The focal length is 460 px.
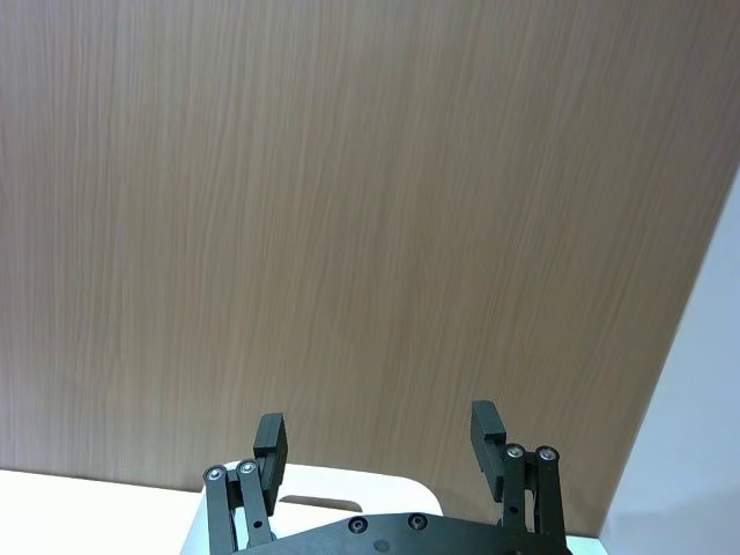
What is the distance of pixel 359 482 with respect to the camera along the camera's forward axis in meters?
0.39

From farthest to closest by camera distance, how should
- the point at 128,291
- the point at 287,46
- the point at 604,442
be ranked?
1. the point at 604,442
2. the point at 128,291
3. the point at 287,46

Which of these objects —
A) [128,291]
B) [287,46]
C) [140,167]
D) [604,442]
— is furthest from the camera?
[604,442]

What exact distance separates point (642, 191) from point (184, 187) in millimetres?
413

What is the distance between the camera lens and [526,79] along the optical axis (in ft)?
1.25

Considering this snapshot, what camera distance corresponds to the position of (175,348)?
44.8cm

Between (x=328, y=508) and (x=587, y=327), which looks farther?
(x=328, y=508)

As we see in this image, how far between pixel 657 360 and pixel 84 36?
0.60 meters

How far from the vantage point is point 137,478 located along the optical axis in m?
0.49

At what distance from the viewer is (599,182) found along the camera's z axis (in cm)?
40.7

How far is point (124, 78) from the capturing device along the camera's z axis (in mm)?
381

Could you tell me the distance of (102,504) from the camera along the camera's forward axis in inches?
17.93

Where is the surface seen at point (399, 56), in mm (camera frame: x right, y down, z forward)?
(26, -185, 377)

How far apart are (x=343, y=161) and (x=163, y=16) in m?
0.19

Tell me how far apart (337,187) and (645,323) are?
32.9 cm

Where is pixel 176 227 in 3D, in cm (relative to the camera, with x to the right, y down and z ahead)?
(-17.5, -4.6, 41.5)

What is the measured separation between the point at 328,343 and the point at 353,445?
12.0 centimetres

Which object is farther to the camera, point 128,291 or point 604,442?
point 604,442

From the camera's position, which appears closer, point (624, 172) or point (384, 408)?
point (624, 172)

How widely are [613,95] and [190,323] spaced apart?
1.430ft

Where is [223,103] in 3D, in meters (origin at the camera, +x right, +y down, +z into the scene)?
(-0.123, -0.149, 0.387)

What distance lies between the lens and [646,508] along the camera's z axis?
1.514ft

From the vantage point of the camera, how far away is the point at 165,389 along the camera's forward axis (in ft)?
1.51
